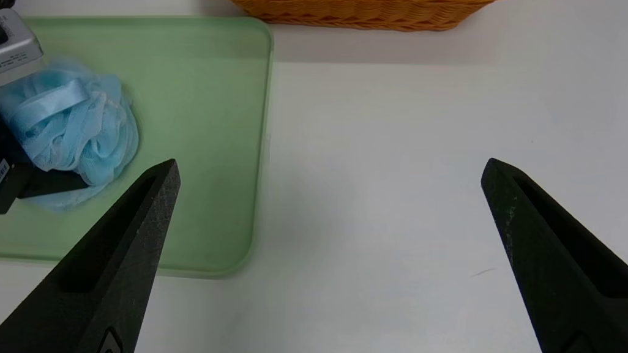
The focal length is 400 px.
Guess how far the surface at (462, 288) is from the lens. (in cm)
33.8 cm.
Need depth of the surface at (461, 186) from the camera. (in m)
0.366 m.
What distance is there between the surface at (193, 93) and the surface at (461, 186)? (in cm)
27.7 cm.
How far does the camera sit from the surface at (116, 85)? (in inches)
14.7 in.
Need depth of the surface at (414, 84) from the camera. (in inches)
15.8 in.
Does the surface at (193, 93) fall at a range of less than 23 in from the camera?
Yes.
